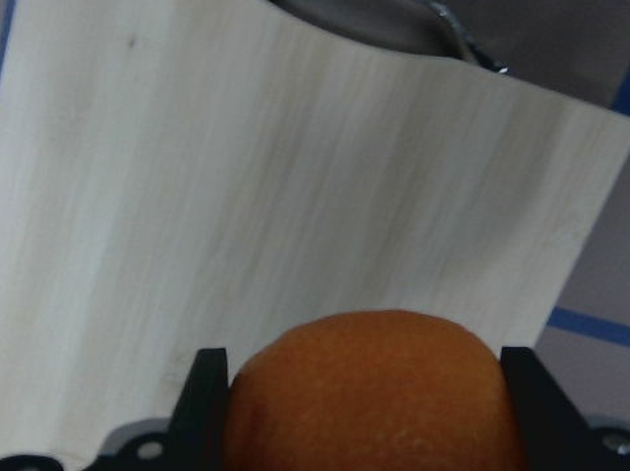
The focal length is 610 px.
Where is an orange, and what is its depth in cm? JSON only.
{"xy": [357, 392], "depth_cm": 13.3}
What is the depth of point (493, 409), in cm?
13.2
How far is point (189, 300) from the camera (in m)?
0.258
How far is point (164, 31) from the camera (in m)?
0.229
